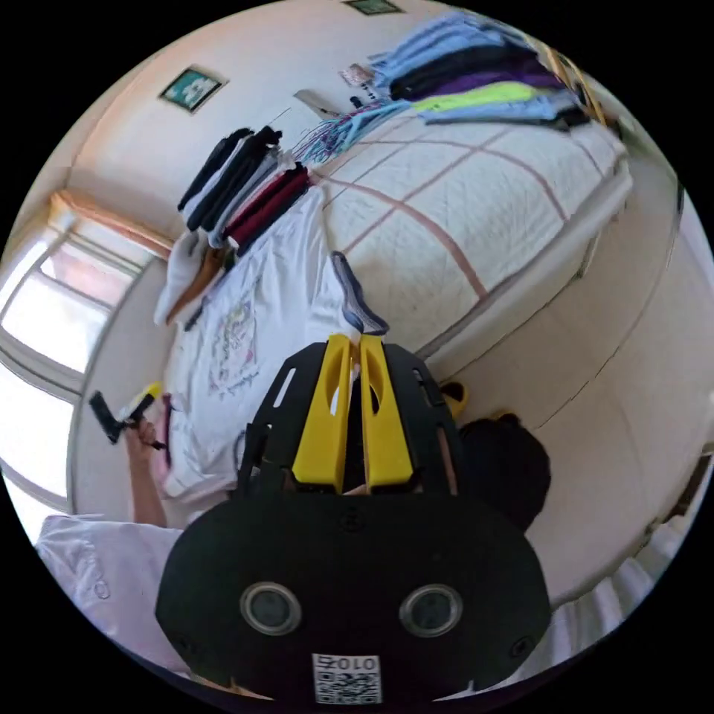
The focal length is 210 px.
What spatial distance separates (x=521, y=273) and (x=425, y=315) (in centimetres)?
14.1

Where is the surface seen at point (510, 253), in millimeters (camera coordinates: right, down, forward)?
(182, -129, 183)

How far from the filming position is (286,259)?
1.101ft

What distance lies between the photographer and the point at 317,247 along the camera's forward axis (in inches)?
11.75

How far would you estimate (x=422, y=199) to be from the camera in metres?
0.209

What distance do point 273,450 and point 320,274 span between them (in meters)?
0.256

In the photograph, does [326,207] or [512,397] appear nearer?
[326,207]

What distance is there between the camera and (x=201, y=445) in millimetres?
373

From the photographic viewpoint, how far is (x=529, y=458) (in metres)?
0.126

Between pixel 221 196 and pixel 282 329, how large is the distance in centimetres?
46.8

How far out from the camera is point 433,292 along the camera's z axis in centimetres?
21.5

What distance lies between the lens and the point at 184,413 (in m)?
0.424

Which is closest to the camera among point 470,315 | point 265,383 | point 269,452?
point 269,452

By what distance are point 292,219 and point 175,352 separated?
35.52 inches

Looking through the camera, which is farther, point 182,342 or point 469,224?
point 182,342

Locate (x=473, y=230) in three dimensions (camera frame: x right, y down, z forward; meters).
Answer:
(0.131, -0.147, 0.180)

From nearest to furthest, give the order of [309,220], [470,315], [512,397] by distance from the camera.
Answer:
[470,315] < [309,220] < [512,397]

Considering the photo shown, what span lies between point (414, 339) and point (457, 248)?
11.6 cm

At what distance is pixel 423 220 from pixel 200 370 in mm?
548

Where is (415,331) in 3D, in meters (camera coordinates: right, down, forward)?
(0.072, -0.038, 0.238)

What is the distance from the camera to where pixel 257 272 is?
40.2 centimetres

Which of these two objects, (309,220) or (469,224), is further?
(309,220)

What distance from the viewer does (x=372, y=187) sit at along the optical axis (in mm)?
276
